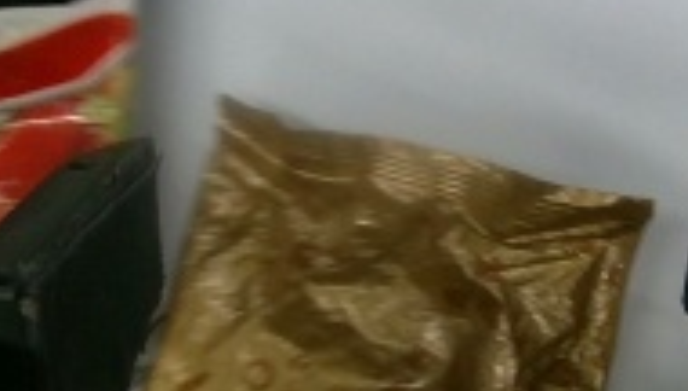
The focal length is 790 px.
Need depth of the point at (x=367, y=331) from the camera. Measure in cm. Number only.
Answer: 15.0
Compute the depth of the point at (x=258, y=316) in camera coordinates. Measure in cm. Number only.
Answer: 15.2
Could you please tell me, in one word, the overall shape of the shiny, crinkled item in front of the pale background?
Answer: Rectangular
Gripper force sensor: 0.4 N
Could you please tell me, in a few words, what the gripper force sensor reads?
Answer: It reads 0.4 N.
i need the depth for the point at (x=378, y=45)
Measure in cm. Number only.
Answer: 19.3
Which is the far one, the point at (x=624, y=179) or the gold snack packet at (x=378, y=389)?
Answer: point at (x=624, y=179)
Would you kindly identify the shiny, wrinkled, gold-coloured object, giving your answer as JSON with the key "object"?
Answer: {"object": "foil packet"}
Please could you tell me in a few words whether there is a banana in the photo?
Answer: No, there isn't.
